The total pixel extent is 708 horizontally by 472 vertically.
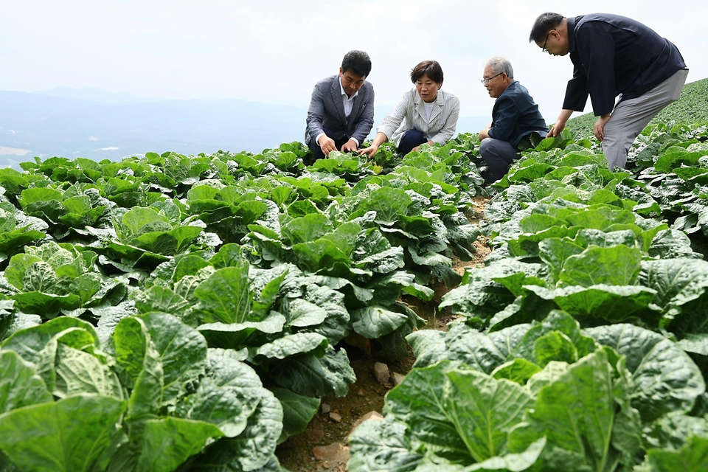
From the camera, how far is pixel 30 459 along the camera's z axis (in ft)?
3.99

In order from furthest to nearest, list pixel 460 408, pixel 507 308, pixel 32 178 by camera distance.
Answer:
pixel 32 178
pixel 507 308
pixel 460 408

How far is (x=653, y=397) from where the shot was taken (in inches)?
51.7

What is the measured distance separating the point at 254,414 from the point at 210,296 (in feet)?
2.03

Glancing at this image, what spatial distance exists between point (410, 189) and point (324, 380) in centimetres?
218

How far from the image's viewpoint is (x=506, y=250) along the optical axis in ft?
9.43

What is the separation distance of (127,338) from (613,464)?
1447 millimetres

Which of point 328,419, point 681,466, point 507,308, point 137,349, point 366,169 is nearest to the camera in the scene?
point 681,466

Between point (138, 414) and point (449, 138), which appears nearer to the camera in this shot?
point (138, 414)

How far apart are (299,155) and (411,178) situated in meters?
4.03

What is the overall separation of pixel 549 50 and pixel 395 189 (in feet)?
10.6

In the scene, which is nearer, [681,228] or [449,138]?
[681,228]

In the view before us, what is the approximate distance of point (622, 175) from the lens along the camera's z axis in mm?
4352

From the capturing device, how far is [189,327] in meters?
1.65

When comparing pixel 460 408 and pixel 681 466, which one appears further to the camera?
pixel 460 408

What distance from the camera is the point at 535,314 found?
1964 millimetres

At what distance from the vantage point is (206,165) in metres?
5.77

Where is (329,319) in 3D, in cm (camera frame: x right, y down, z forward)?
(-12, 40, 232)

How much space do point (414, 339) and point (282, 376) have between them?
629 millimetres

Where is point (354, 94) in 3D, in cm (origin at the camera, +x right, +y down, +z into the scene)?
(1, -227, 784)

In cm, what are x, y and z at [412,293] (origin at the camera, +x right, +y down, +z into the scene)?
(34, 34, 283)

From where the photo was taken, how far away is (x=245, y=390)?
1.61 m

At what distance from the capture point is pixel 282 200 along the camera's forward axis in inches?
166
